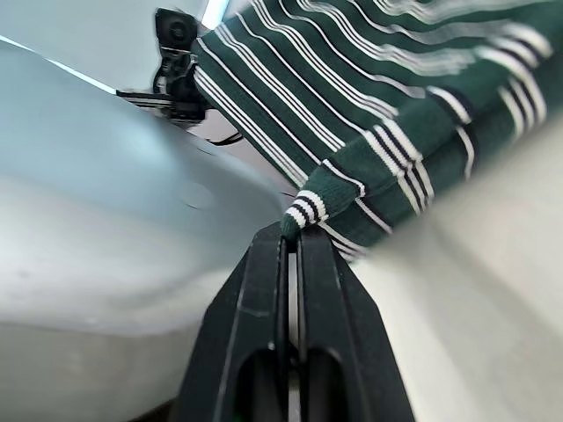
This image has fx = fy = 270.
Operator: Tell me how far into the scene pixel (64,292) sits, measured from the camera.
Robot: About 11.3 centimetres.
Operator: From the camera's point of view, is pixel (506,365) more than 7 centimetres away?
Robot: Yep.
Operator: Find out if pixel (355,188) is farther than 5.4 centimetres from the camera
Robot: Yep.
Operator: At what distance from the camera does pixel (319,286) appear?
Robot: About 6.3 centimetres.
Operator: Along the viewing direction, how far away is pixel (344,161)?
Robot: About 9.5 centimetres.
